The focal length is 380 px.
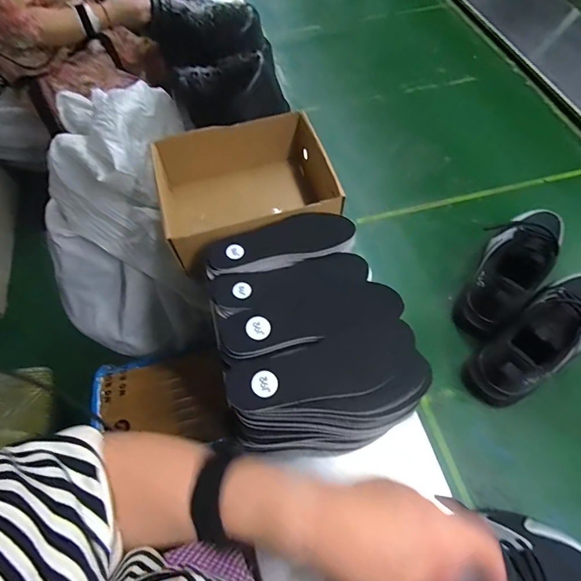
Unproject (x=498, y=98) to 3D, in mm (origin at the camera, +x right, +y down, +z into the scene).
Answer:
(444, -409, 812)

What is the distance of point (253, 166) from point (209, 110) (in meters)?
0.121

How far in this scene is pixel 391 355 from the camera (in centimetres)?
41.9

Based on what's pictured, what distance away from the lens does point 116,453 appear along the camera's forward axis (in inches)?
10.90

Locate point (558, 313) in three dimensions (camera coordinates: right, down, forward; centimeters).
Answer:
(34.4, 3.0, 48.8)

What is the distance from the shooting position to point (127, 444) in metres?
0.285

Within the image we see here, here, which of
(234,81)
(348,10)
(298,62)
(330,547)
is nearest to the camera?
(330,547)

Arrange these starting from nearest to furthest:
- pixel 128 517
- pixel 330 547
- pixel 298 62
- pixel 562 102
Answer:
1. pixel 330 547
2. pixel 128 517
3. pixel 562 102
4. pixel 298 62

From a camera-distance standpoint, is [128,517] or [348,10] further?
[348,10]

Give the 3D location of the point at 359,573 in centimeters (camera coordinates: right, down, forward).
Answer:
(3.7, 15.3, 20.5)

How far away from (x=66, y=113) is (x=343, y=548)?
0.900m

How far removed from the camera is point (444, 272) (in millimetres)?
626

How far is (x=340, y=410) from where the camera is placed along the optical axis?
40.0cm

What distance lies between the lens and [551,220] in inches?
23.78

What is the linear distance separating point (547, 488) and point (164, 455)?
1.524 ft

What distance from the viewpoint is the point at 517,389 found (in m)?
0.477

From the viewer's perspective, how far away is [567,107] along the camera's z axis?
2.545 ft

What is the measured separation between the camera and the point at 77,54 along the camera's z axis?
1014 mm

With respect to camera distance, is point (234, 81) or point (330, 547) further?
point (234, 81)

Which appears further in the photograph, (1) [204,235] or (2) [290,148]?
(2) [290,148]

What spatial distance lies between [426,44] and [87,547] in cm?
114.0

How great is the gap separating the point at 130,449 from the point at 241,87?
0.562 metres

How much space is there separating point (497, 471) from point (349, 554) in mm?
358
